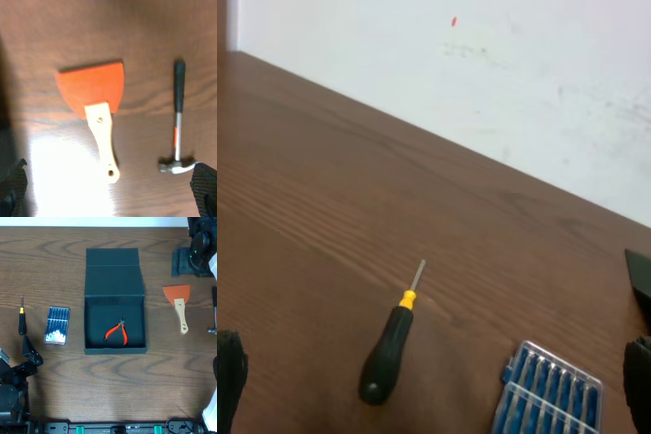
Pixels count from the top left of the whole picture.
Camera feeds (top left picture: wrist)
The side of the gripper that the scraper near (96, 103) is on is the left.
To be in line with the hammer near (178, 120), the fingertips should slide 11.3 centimetres to the right.
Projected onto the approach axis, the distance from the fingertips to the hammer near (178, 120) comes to 20.7 centimetres.
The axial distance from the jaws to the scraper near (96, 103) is 20.0 centimetres.
